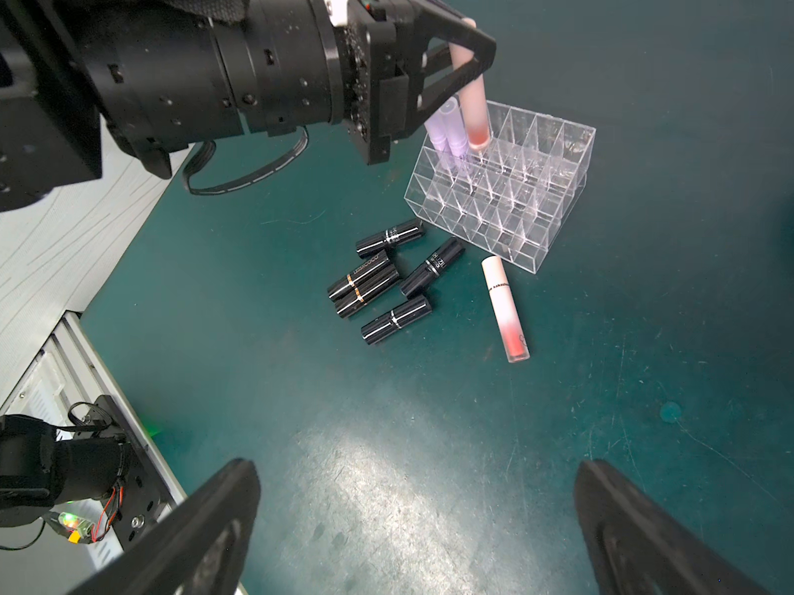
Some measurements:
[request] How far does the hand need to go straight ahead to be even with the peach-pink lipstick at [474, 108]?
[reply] 22.0 centimeters
